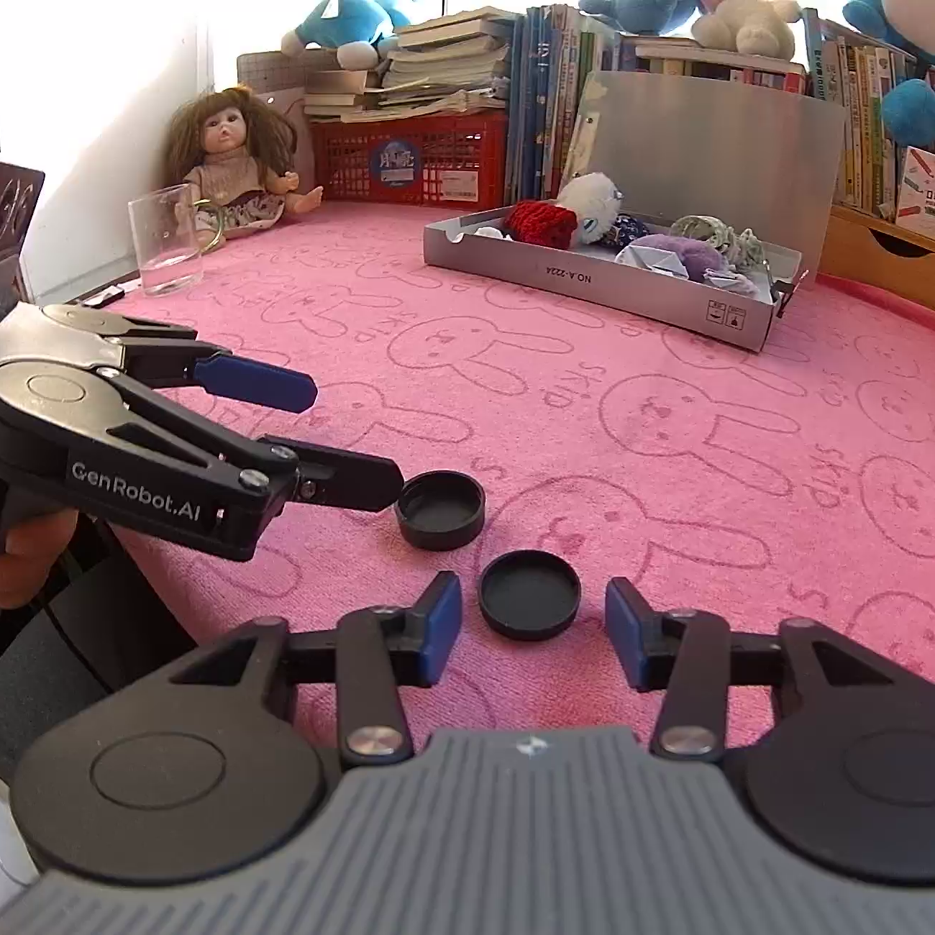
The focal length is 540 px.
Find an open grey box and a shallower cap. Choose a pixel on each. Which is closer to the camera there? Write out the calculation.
Open grey box: at (611, 281), depth ≈ 36.2 cm
Shallower cap: at (529, 593), depth ≈ 16.7 cm
Depths: 16.7 < 36.2
Answer: shallower cap
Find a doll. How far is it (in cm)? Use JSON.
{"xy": [233, 166], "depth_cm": 55.7}
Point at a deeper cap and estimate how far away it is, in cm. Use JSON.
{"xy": [441, 507], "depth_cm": 19.9}
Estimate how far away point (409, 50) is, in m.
0.580
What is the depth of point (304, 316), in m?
0.352
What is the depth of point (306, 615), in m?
0.159
